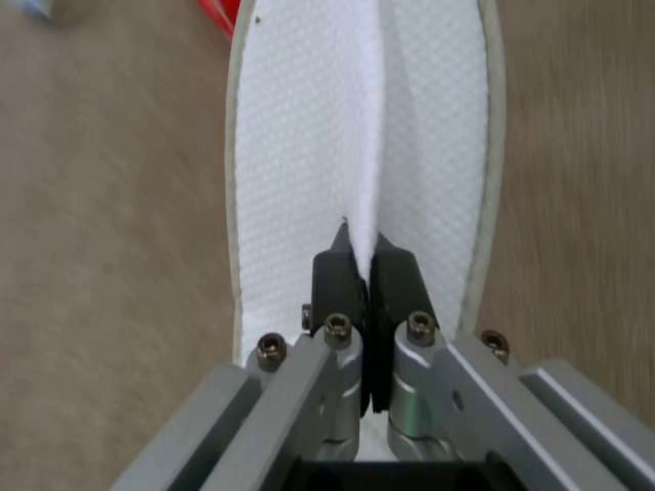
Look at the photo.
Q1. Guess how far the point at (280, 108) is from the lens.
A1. Relative to the camera, the point at (280, 108) sits at a depth of 16.6 centimeters.

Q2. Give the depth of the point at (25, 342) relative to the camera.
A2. The distance between the lens and the point at (25, 342) is 34.3 centimeters.

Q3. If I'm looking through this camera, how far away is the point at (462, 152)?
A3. The estimated depth of the point at (462, 152) from the camera is 14.9 centimeters.

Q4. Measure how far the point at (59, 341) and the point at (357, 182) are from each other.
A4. The real-world distance between the point at (59, 341) and the point at (357, 182) is approximately 35.5 centimeters.

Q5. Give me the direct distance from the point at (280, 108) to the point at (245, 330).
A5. The distance of the point at (280, 108) from the point at (245, 330) is about 9.0 centimeters.

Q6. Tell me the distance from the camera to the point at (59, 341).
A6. From the viewpoint of this photo, the point at (59, 341) is 33.0 centimeters away.

